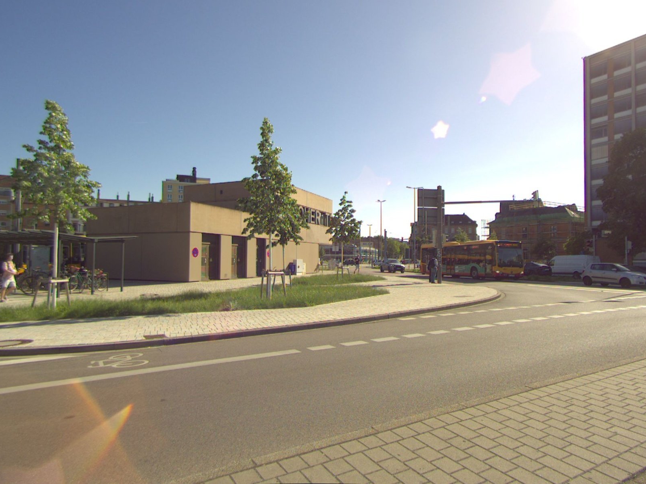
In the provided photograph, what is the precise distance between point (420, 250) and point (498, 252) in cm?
1050

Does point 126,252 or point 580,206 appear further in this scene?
point 580,206

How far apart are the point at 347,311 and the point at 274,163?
6.21 metres

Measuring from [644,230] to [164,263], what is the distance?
162 ft

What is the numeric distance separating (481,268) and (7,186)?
1165 inches

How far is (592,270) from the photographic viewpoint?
26362 millimetres

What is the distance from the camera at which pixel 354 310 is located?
1021cm

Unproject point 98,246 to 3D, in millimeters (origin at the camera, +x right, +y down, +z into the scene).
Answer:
(-14841, 302, 25988)

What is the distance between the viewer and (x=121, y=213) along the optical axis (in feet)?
82.8

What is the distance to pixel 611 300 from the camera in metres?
13.4

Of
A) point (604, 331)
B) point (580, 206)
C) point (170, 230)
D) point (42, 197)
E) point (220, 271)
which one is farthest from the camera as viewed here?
point (580, 206)

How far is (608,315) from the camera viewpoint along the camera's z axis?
9720mm

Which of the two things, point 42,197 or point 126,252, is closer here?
point 42,197

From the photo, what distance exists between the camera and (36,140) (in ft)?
36.9

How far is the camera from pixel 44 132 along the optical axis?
11122 millimetres

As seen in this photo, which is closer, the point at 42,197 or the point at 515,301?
the point at 42,197

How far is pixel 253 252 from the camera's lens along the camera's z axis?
2934 cm

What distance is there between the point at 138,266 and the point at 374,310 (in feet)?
62.9

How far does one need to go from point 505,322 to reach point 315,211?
104 feet

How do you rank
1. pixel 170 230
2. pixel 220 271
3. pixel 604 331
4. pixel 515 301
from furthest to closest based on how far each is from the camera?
pixel 220 271
pixel 170 230
pixel 515 301
pixel 604 331

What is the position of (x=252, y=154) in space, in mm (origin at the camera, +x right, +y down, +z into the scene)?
(-2464, -2901, 13736)

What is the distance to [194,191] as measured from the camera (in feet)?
113

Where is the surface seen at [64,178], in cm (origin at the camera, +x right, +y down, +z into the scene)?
(-735, -172, 1115)
